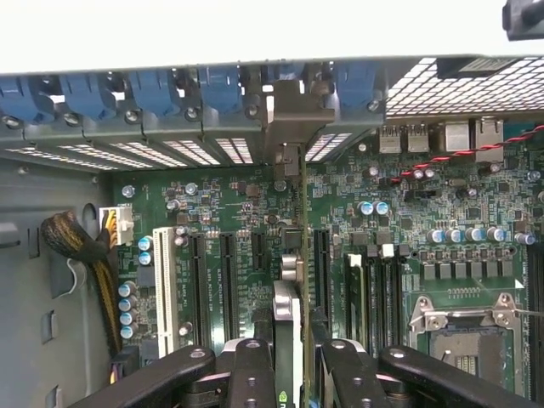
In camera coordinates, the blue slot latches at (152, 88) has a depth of 9.8cm.
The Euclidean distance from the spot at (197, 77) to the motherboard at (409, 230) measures 17.5cm.
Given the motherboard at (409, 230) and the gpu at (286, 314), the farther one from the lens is the motherboard.
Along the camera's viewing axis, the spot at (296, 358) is 13.8cm out.
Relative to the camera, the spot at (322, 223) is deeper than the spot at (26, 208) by 7.1cm.
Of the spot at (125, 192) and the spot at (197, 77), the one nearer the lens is the spot at (197, 77).
